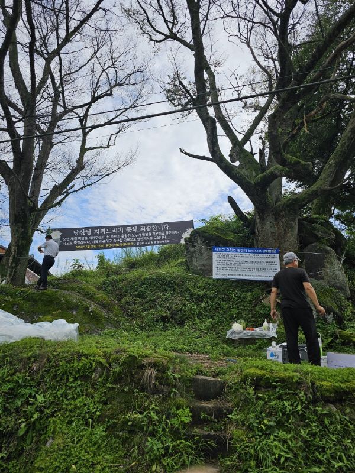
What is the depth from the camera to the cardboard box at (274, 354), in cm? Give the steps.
Edge pixels: (278, 346), (278, 362)
Real size parallel to the image plane ≈ 24.3 cm
Size in the image = 362 - 346 = 16 px
Focal length ≈ 320 px
Distance from the camera = focal length * real size / size in the image = 320 * 24.3 / 16 = 486.0 cm
